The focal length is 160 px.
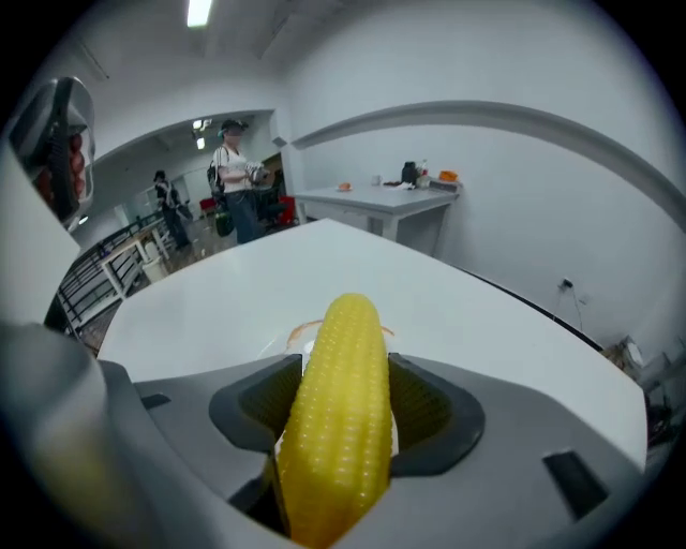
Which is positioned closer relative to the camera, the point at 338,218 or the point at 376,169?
the point at 376,169

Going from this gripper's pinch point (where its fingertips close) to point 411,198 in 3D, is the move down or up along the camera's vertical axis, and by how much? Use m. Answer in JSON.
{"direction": "up", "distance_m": 0.447}

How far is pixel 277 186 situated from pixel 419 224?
304.2 centimetres

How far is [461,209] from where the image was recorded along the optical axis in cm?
118.9

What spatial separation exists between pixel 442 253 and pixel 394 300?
1.573 meters

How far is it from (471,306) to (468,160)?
1461 mm

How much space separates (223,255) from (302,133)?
2.793m

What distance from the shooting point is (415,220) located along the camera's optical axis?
1.539 m

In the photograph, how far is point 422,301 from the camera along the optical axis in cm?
21.3

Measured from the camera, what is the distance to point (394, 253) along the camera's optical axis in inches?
12.52

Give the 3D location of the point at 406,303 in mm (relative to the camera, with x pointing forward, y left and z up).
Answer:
(211, -86, -42)

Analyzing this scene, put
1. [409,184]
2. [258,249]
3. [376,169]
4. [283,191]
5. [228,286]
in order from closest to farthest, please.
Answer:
1. [228,286]
2. [258,249]
3. [409,184]
4. [376,169]
5. [283,191]

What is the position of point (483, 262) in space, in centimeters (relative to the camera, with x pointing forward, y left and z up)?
(120.9, -128.1, 10.0)

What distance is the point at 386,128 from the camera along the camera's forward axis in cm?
130.0

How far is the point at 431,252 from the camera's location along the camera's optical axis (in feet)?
5.144

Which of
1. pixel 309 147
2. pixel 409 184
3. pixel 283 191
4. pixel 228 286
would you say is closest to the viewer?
pixel 228 286

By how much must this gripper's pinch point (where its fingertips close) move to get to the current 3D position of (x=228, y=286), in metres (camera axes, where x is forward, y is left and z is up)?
(0.143, 0.195, 0.029)

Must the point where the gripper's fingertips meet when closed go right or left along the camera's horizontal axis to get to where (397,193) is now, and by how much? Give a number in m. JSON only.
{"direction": "right", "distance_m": 0.352}

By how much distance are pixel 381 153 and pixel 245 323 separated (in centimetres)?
196.5

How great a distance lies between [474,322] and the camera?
0.177 metres

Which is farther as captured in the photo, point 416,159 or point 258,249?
point 416,159

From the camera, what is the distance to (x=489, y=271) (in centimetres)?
119.7

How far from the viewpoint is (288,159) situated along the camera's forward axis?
2481 mm

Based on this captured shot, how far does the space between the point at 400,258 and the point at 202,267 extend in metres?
0.436

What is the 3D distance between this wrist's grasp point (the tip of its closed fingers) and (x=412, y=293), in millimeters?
163

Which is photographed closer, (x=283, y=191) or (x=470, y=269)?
(x=470, y=269)

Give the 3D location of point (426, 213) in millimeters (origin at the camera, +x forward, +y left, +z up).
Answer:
(1423, -799, 575)
